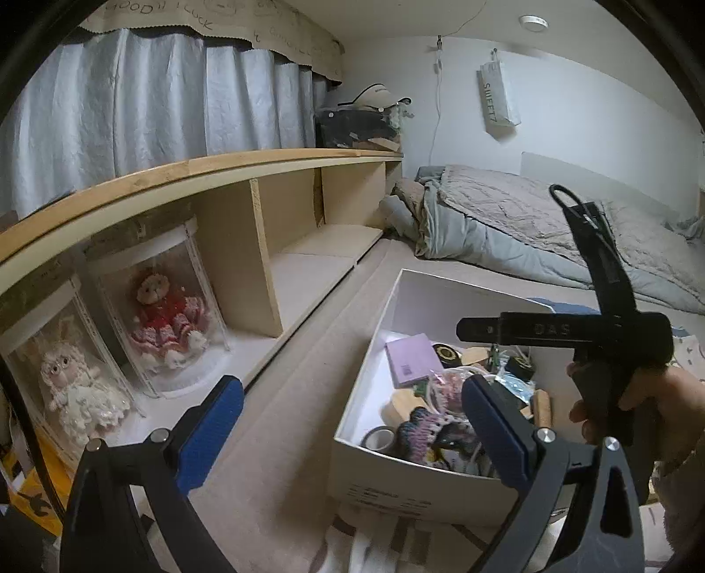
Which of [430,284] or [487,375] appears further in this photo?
[430,284]

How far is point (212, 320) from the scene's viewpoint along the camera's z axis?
35.0 cm

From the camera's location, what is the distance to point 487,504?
14.4 centimetres

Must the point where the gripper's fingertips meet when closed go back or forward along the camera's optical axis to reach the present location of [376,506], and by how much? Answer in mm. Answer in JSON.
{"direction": "forward", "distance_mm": 59}

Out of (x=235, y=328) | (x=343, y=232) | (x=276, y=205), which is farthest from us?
(x=343, y=232)

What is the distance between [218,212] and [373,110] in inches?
32.97

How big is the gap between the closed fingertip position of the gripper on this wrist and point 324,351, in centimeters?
30.9

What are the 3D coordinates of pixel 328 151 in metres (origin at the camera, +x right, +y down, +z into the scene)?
(-0.041, -0.284, 0.454)

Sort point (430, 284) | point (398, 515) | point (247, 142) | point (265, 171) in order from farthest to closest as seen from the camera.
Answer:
1. point (247, 142)
2. point (430, 284)
3. point (265, 171)
4. point (398, 515)

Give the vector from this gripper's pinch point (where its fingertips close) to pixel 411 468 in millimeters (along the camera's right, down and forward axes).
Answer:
(38, 66, 10)

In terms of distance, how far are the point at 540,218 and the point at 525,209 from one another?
0.205 ft

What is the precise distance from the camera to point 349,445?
14.8 cm

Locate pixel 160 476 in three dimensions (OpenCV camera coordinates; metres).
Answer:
(-0.051, 0.047, 0.048)

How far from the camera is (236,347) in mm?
398

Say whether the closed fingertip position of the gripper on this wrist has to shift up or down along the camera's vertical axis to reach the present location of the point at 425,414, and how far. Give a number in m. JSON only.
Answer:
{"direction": "down", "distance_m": 0.077}

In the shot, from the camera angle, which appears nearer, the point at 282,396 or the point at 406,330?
the point at 282,396

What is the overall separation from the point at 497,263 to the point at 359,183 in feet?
1.779

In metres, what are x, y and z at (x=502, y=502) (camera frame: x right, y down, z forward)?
(0.115, 0.151, 0.138)

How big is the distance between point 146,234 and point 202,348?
181 millimetres

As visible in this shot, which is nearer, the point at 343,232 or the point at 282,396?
the point at 282,396

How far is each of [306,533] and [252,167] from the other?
404mm

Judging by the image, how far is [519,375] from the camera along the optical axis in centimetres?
31.8

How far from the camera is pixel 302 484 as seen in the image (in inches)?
9.27

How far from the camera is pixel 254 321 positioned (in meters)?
0.417

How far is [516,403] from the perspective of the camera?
27.5 centimetres

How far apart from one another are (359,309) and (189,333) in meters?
0.324

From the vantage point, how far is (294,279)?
602mm
